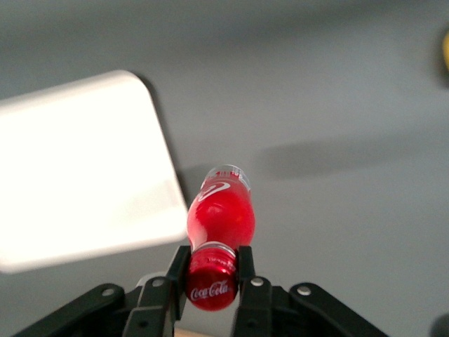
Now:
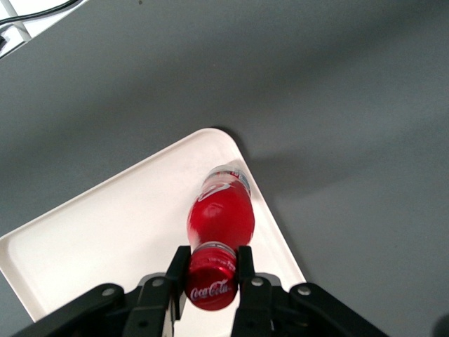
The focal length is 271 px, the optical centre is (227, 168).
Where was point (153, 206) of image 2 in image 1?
[76, 134]
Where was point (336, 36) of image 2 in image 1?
[248, 28]
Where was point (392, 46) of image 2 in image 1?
[289, 49]
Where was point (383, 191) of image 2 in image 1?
[260, 161]
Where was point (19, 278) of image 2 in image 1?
out of view
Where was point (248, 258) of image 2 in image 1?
on the gripper
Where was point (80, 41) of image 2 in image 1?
out of view
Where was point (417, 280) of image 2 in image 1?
[271, 231]
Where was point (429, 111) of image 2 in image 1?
[305, 107]
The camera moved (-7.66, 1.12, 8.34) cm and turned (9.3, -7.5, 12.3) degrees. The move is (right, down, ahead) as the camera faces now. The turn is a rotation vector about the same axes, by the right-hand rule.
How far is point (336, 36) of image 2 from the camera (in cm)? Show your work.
Same point in image 1: (248, 28)
Lens distortion: small
Without the rotation = (248, 28) rotated by (-9.3, 7.5, -12.3) degrees = (257, 74)
Shift in x = 257 - 336 = -79 px
Pixels from centre = 257 - 227 = 30 px
Depth = (focal length * move right - pixels from centre * move ahead) / shift = (271 * (-7.66) - 30 * 8.34) / (-79) = (-2075.86 - 250.2) / (-79) = -2326.06 / (-79) = 29.4 cm
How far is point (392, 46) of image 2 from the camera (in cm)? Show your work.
Same point in image 1: (289, 49)
Lens distortion: small
Without the rotation = (289, 49) rotated by (-9.3, 7.5, -12.3) degrees = (301, 82)
Shift in x = 301 - 392 = -91 px
Pixels from centre = 301 - 227 = 74 px
Depth = (focal length * move right - pixels from centre * move ahead) / shift = (271 * (-7.66) - 74 * 8.34) / (-91) = (-2075.86 - 617.16) / (-91) = -2693.02 / (-91) = 29.6 cm
